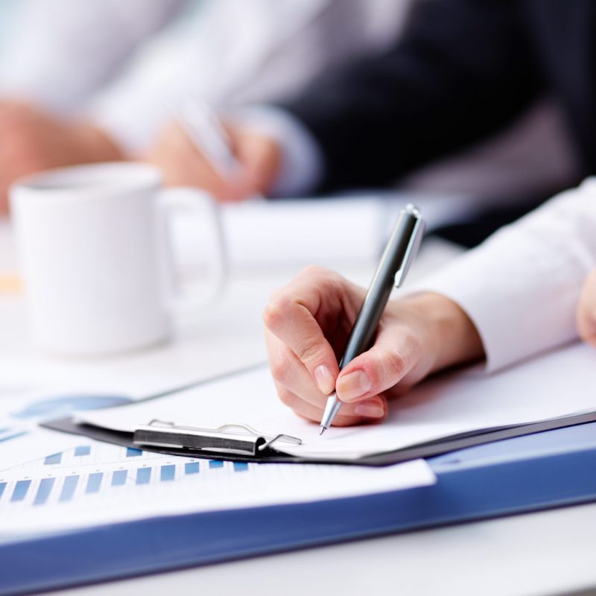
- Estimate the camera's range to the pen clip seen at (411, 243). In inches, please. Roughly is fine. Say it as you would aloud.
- Twenty-six inches
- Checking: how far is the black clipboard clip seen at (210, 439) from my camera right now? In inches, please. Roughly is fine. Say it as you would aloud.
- Twenty-four inches
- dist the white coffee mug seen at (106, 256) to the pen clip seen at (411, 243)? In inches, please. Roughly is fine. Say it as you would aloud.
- Nine inches
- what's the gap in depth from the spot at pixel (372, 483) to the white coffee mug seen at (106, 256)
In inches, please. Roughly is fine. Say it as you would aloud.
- Ten inches
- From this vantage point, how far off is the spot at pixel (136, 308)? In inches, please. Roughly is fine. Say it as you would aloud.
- Thirty-two inches
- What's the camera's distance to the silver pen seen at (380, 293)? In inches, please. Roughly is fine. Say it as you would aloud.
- Twenty-five inches
